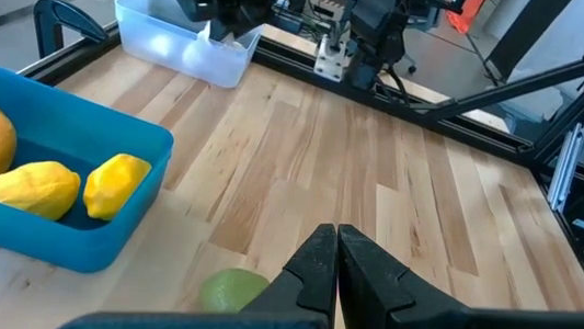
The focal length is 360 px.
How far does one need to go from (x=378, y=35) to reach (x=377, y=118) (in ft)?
0.442

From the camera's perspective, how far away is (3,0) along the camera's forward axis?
2.142 meters

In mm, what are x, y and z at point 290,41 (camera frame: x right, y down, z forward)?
(-2, -238, 699)

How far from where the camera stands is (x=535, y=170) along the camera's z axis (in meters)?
0.634

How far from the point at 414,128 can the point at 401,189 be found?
0.592 ft

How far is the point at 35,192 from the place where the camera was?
26.6cm

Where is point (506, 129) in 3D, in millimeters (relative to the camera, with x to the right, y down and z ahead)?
(433, -69, 698)

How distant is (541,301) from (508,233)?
103 mm

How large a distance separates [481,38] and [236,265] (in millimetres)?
4511

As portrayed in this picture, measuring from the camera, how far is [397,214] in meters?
0.437

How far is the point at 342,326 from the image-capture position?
0.305 metres

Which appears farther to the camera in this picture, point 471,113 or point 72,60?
point 471,113

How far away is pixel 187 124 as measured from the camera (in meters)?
0.448

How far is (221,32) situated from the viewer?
47.1cm

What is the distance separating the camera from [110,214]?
11.55 inches

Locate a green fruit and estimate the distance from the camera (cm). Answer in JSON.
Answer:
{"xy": [232, 291], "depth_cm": 26.0}

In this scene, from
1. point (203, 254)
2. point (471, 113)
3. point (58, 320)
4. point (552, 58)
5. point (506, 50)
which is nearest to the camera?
point (58, 320)

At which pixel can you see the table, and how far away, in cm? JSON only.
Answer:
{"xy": [393, 178], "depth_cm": 49.2}

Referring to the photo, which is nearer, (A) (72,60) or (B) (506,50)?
(A) (72,60)
